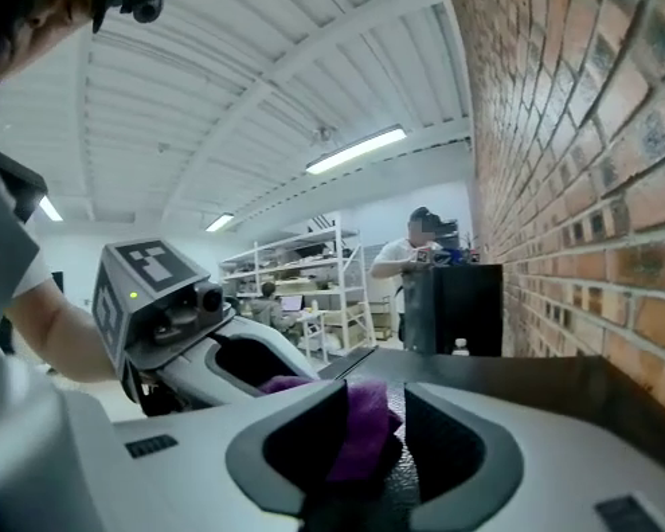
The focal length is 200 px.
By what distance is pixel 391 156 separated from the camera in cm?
269.6

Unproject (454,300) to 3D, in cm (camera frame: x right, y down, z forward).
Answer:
(51.0, 14.1, 74.0)

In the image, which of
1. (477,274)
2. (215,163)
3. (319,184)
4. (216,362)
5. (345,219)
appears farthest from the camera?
(345,219)

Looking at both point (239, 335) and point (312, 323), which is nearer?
point (239, 335)

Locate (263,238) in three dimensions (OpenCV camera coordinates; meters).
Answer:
(-1.599, -0.644, 4.716)

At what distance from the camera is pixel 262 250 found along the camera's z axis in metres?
3.746

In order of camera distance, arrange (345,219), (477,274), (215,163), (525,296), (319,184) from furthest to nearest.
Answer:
(345,219)
(319,184)
(215,163)
(477,274)
(525,296)

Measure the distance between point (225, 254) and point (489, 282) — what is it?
5.141 metres

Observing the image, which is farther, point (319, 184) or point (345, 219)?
point (345, 219)

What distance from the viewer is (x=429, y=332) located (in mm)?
793

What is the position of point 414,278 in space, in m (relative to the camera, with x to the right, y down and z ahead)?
(0.409, 0.061, 0.954)

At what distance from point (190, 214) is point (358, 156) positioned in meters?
3.839

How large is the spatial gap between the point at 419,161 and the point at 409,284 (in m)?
2.430

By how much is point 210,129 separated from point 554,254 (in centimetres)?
298.1

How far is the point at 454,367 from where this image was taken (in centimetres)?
21.9

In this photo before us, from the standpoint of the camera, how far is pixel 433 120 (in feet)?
6.253

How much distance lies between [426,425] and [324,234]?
291.0cm

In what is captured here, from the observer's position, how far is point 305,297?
3078 millimetres

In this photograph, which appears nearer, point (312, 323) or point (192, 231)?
point (312, 323)

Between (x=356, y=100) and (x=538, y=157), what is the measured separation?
2003mm

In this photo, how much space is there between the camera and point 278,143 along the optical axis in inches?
96.21

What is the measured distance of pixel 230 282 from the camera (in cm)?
435.4

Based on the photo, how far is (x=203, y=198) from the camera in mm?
3739
